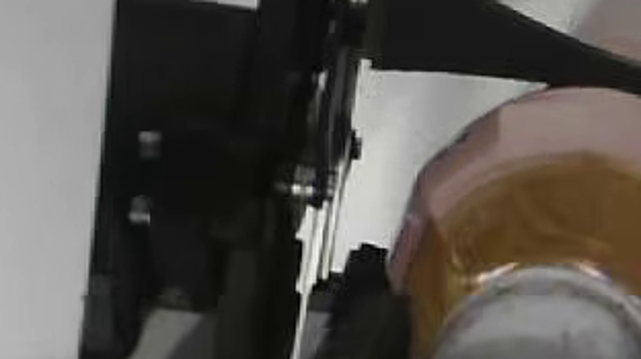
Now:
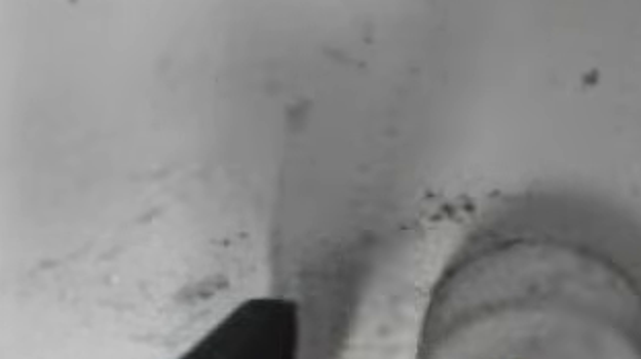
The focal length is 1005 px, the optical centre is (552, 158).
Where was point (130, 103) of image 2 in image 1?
out of view
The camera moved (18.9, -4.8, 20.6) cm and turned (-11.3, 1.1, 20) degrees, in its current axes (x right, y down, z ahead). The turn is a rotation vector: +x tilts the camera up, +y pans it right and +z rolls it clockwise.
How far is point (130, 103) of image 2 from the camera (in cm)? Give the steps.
In image 1: out of view, so can't triangulate
Depth ≈ 11.0 cm
